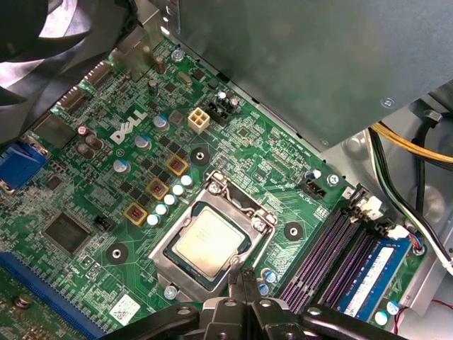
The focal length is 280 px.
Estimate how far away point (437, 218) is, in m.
0.20
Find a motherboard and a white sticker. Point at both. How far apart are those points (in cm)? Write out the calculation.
Motherboard: pixel (156, 162), depth ≈ 17.4 cm
White sticker: pixel (124, 309), depth ≈ 15.5 cm
Gap in the image plane ≈ 8.4 cm
Depth gap = 17.4 - 15.5 = 1.9 cm
Distance = sqrt(gap in the image plane^2 + depth gap^2) = sqrt(8.4^2 + 1.9^2) = 8.6 cm
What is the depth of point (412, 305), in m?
0.18
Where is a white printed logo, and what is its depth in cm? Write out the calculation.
Position in the image: (118, 136)
Opposite edges: (114, 140), (141, 113)
Apparent size = sqrt((141 - 114)^2 + (140 - 113)^2) = 38 px
Real size ≈ 2.4 cm
Distance = focal length * real size / apparent size = 280 * 2.4 / 38 = 17.7 cm
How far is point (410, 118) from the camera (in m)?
0.21
